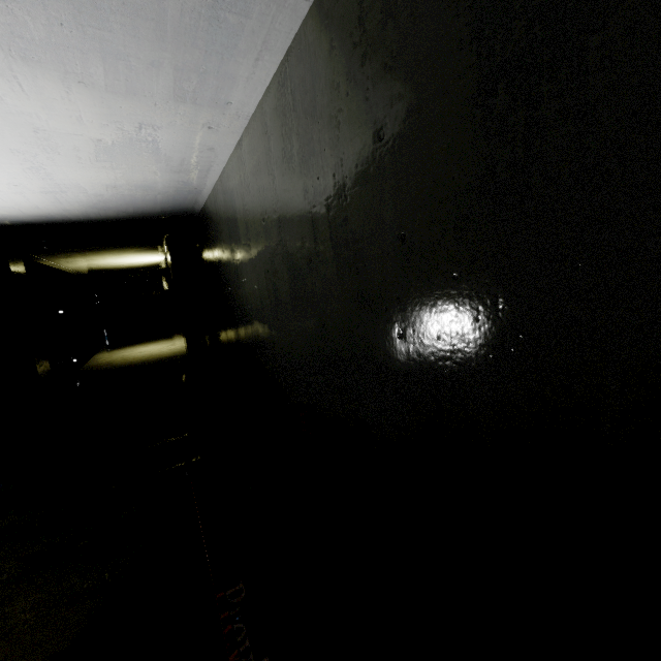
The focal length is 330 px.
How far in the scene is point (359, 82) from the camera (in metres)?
1.64

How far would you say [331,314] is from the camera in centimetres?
235

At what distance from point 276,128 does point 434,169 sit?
179cm

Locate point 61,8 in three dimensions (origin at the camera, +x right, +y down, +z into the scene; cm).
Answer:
(-143, -171, 176)

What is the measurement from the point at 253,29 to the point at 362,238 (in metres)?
1.51

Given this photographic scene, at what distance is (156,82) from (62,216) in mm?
4574

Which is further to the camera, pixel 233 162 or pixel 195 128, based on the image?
pixel 233 162

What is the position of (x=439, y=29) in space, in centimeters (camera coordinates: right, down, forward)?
(40, -110, 121)

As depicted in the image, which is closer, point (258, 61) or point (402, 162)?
point (402, 162)

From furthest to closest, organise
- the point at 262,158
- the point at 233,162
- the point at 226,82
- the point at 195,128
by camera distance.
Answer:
the point at 233,162, the point at 195,128, the point at 262,158, the point at 226,82

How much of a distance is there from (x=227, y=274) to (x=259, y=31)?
3.42 meters

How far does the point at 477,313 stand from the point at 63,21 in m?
2.69

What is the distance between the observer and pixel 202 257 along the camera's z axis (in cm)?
700

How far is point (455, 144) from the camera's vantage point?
1.23m

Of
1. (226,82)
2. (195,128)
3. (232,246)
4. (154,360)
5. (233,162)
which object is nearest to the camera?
(226,82)

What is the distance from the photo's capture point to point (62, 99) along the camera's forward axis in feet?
8.25

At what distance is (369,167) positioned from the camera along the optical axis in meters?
1.70

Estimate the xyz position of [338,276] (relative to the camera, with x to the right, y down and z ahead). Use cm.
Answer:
(5, -36, 217)

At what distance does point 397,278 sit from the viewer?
1.66 metres

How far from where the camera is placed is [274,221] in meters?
3.00

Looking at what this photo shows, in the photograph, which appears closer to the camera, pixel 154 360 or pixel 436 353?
pixel 436 353

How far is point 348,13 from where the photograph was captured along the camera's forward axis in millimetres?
1628

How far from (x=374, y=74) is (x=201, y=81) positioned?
1.66m
